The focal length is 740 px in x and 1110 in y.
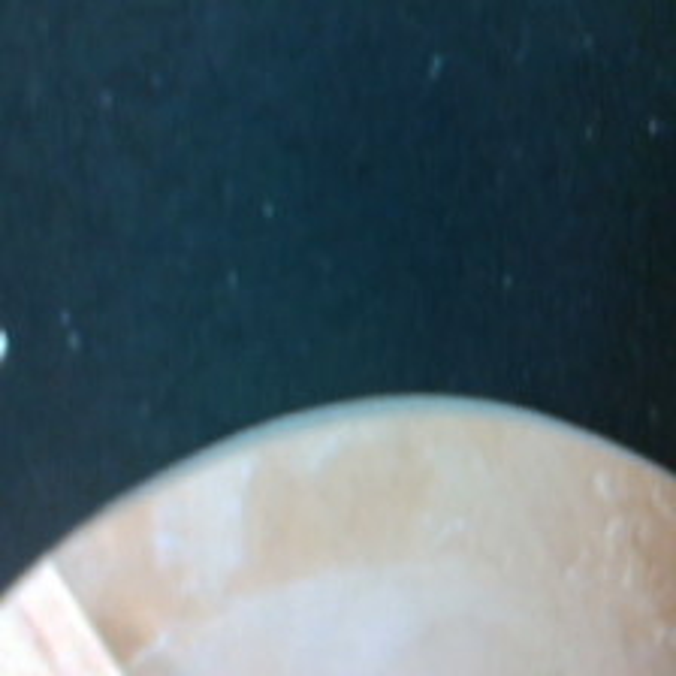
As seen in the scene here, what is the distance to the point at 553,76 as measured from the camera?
0.225 ft

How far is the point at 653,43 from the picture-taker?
0.069m

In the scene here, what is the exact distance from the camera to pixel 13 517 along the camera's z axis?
7.0 cm

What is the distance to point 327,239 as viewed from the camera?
6.9 centimetres

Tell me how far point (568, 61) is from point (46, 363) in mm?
52

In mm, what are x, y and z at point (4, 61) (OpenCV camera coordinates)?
(-31, -17, 67)

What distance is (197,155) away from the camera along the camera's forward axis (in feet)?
0.224

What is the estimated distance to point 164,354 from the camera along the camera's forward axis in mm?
69

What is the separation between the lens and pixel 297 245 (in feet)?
0.226

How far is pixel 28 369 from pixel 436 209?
39 millimetres

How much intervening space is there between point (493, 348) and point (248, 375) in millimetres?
23

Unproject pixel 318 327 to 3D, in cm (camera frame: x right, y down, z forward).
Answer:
(-0.3, -0.1, 6.9)

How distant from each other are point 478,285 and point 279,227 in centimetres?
1.9

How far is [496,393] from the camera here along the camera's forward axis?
0.229 feet

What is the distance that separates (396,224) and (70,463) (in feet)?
0.111

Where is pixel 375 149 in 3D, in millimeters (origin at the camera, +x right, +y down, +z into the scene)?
(2, -12, 68)

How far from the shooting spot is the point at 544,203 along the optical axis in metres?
0.069
